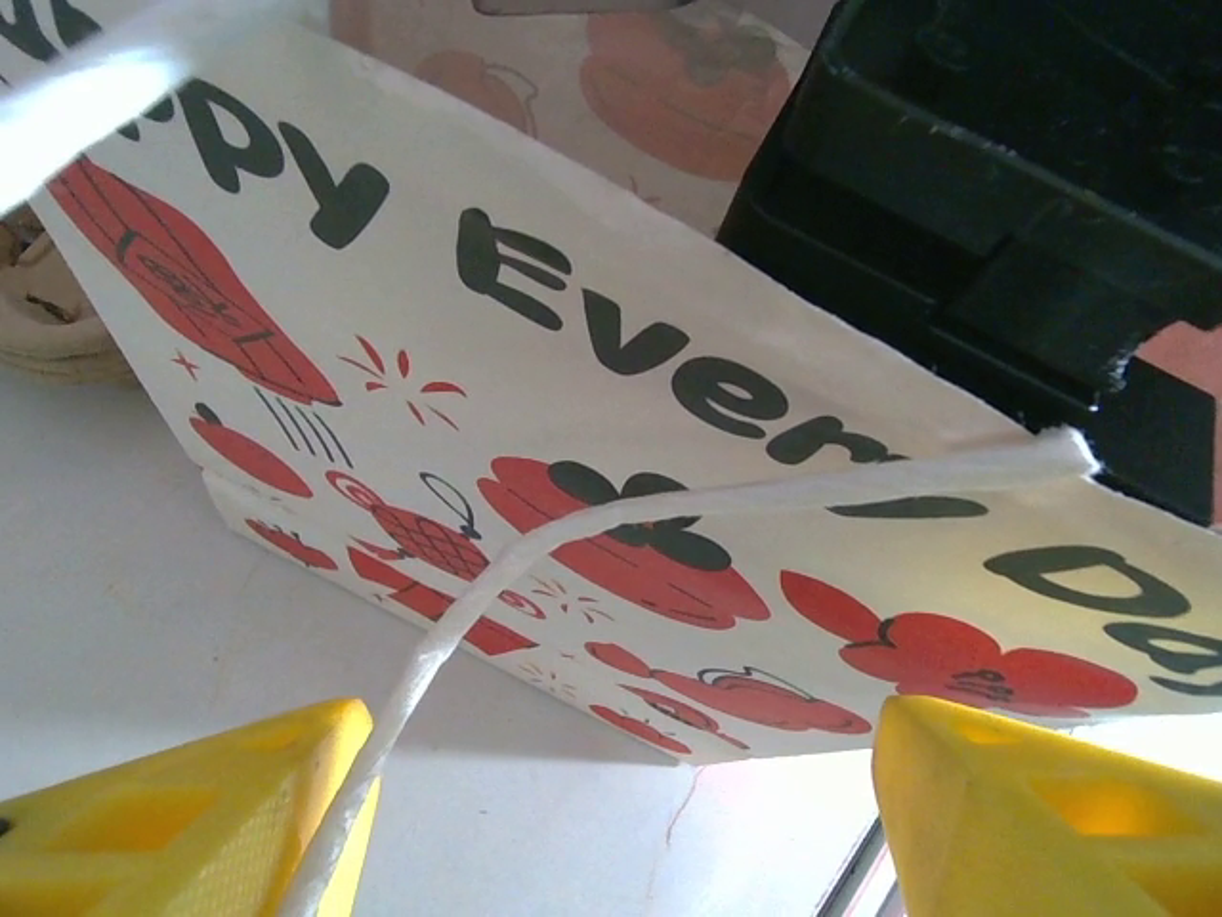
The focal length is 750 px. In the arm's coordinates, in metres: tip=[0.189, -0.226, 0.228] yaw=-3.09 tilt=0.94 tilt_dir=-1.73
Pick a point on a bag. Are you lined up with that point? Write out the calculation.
Bag: pixel (422, 342)
Where the gripper would land, going straight down: (469, 800)
Offset right in the picture ≈ -0.031 m
Offset up in the picture ≈ 0.058 m
Picture right, in the arm's axes = (cos(yaw), sin(yaw)) = (cos(-3.09), sin(-3.09)) = (-0.999, -0.052)
Picture up, in the arm's axes = (-sin(yaw), cos(yaw)) = (0.052, -0.999)
Move = offset right · picture right + offset up · picture up = -0.031 · (-0.999, -0.052) + 0.058 · (0.052, -0.999) = (0.034, -0.056) m
Target = tip + move = (0.189, -0.226) + (0.034, -0.056) = (0.223, -0.282) m
Distance to move = √(0.034² + (-0.056)²) = 0.066 m
Lined up (within 0.02 m)? 0.066 ≥ 0.02, so no
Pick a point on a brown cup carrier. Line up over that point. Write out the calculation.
Brown cup carrier: pixel (52, 333)
Where the gripper would land, going straight down: (469, 800)
Offset right in the picture ≈ -0.150 m
Offset up in the picture ≈ 0.134 m
Picture right, in the arm's axes = (cos(yaw), sin(yaw)) = (cos(-3.09), sin(-3.09)) = (-0.999, -0.052)
Picture up, in the arm's axes = (-sin(yaw), cos(yaw)) = (0.052, -0.999)
Move = offset right · picture right + offset up · picture up = -0.150 · (-0.999, -0.052) + 0.134 · (0.052, -0.999) = (0.157, -0.126) m
Target = tip + move = (0.189, -0.226) + (0.157, -0.126) = (0.346, -0.352) m
Distance to move = √(0.157² + (-0.126)²) = 0.201 m
Lined up before moving (within 0.02 m)? 0.201 ≥ 0.02, so no
